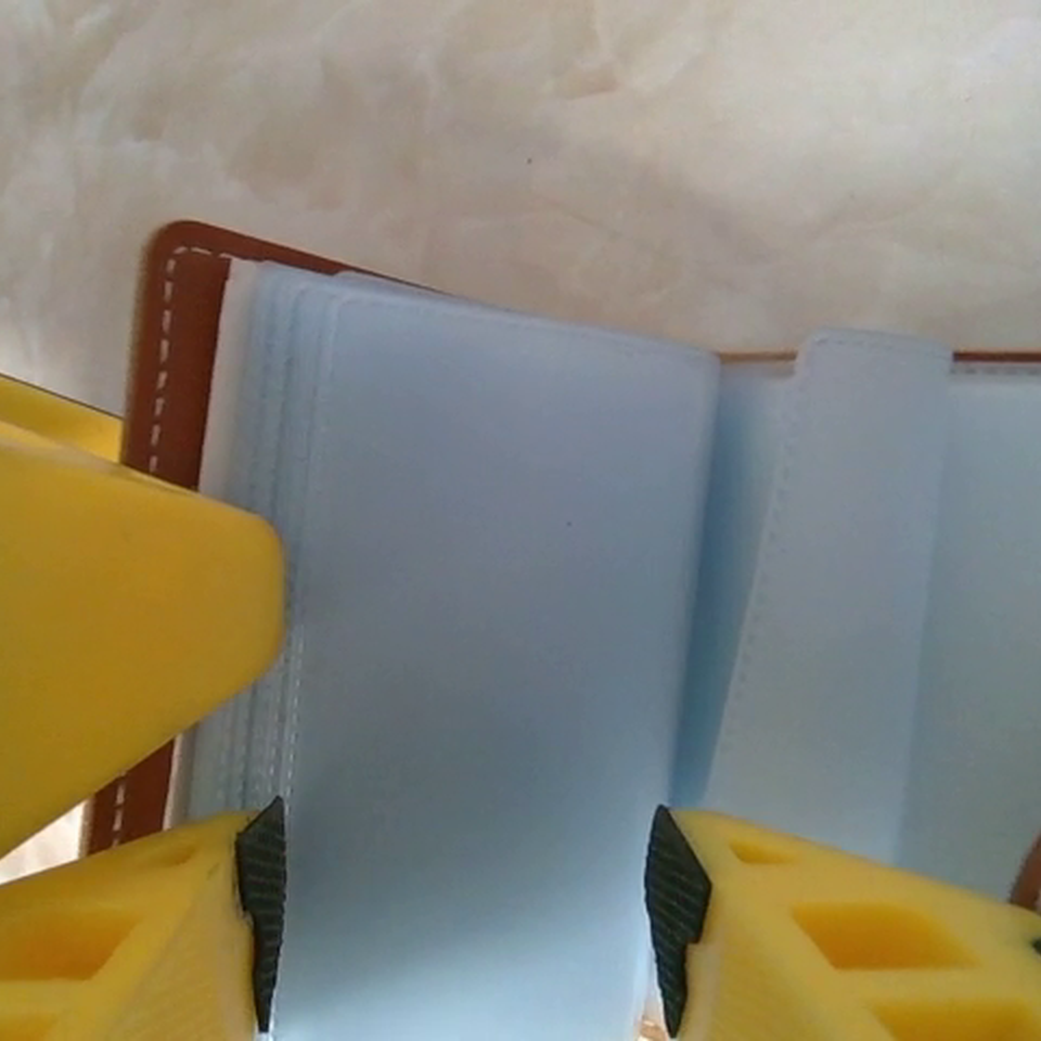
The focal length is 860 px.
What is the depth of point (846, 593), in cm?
10.5
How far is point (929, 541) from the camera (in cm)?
10.5
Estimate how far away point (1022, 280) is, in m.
0.108
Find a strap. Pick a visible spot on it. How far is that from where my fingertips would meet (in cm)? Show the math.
Where the fingertips would meet: pixel (465, 852), depth: about 9.3 cm
Strap: pixel (810, 760), depth: about 10.7 cm
Ahead = object depth - fingertip depth = 10.7 - 9.3 = 1.4 cm
Right of the fingertips: about 4.3 cm
Down from the fingertips: about -0.6 cm
Distance = sqrt(ahead^2 + right^2 + down^2) = sqrt(1.4^2 + 4.3^2 + (-0.6)^2) = 4.6 cm
